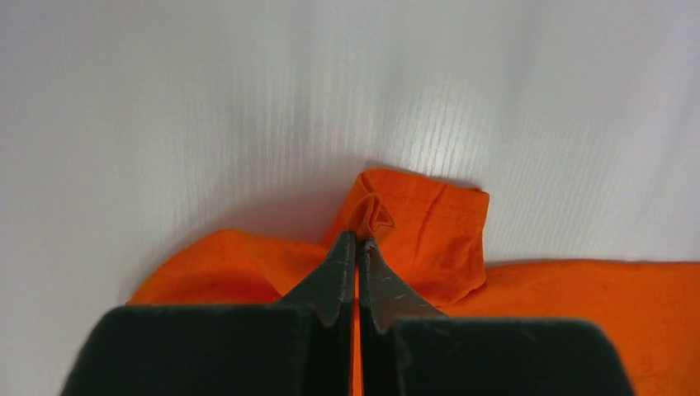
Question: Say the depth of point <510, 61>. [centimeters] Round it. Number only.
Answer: 19

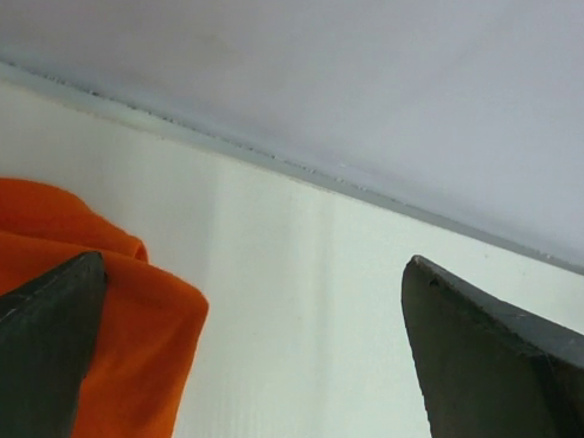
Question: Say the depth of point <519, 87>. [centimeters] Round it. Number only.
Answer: 19

